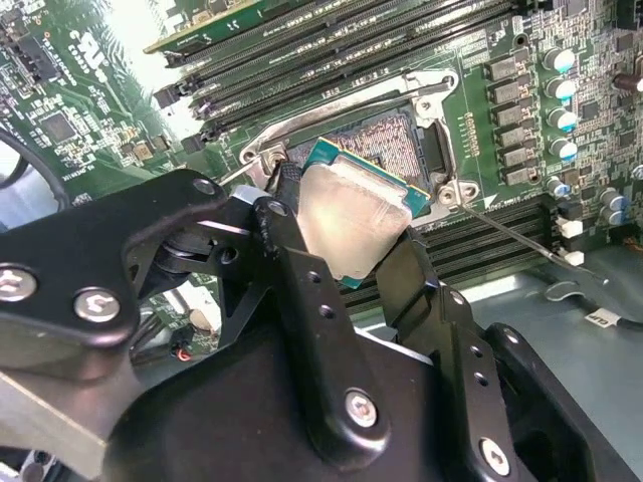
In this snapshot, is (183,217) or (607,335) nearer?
(183,217)

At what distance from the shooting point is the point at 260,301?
0.092m

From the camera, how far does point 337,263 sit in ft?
0.507

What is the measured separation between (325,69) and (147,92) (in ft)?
0.253

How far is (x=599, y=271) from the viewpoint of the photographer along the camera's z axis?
0.689ft

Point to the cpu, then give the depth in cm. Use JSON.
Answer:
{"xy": [354, 213], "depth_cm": 14.1}

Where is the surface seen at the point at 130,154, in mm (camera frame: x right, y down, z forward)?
(-88, -40, 185)

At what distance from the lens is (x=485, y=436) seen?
0.227 ft

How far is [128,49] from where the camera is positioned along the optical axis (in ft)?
0.529

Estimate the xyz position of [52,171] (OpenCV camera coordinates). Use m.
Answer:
(-0.122, -0.031, 0.180)

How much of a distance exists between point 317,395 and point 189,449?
0.78 inches

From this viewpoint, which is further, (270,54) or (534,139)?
(534,139)

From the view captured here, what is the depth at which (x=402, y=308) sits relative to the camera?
5.06 inches

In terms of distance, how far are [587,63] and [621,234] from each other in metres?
0.099

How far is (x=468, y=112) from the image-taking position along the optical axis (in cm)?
17.7

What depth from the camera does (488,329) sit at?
115mm

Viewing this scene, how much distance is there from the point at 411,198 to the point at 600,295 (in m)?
0.132

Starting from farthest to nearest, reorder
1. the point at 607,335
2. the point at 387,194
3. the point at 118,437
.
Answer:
the point at 607,335 > the point at 387,194 > the point at 118,437
